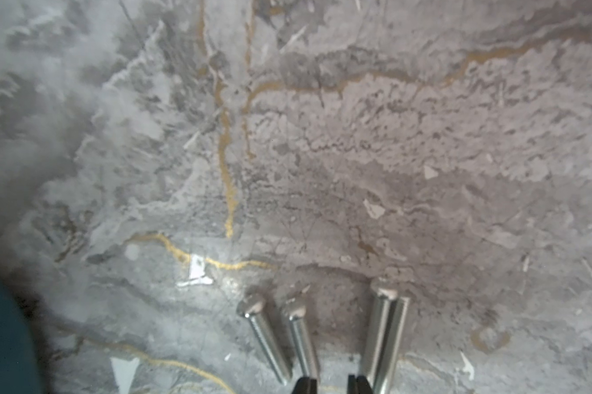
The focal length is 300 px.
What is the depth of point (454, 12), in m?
0.08
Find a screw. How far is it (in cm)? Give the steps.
Location: (249, 309)
Endpoints: (245, 297), (291, 373)
Apparent size = sqrt((291 - 245)^2 + (373 - 297)^2) = 89 px
Actual size: about 3.2 cm
Distance from the camera = focal length * actual size / apparent size = 300 * 3.2 / 89 = 10.8 cm
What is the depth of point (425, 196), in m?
0.09
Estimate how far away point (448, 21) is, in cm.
7.8
